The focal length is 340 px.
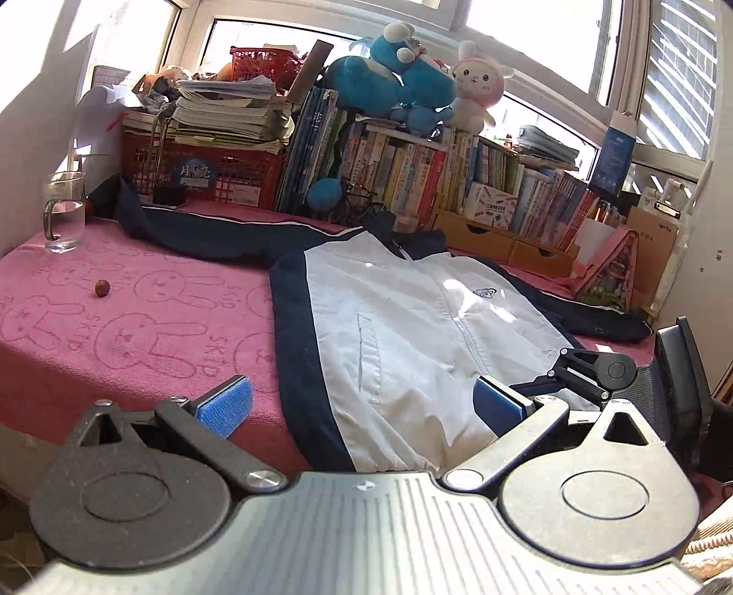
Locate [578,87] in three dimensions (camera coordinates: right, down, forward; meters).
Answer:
(0.712, -0.696, 0.813)

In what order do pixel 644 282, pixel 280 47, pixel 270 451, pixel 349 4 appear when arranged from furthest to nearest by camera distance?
pixel 644 282 > pixel 349 4 > pixel 280 47 > pixel 270 451

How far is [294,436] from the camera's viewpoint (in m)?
0.226

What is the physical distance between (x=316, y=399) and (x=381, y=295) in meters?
0.192

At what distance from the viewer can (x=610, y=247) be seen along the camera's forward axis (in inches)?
28.78

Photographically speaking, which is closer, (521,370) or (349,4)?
(521,370)

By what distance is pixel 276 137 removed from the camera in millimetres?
636

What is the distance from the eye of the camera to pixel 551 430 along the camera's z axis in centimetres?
7.5

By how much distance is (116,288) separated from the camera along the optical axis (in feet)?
0.995

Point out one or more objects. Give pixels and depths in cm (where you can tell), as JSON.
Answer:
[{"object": "pink towel-covered table", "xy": [137, 330], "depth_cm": 25.9}, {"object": "glass mug", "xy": [63, 214]}, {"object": "red crate", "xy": [220, 169], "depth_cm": 63.6}, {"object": "small brown ball", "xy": [102, 288], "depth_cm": 27.7}]

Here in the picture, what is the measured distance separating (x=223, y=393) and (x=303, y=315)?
22.5cm

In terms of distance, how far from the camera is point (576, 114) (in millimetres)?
864

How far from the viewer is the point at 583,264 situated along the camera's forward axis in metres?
0.796

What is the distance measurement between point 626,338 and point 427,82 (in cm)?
73.3

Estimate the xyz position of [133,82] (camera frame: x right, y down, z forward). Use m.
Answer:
(-0.520, -0.482, 0.520)

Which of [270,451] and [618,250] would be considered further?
[618,250]

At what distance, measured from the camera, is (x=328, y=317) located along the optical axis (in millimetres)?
341

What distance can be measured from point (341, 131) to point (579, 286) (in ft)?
2.374
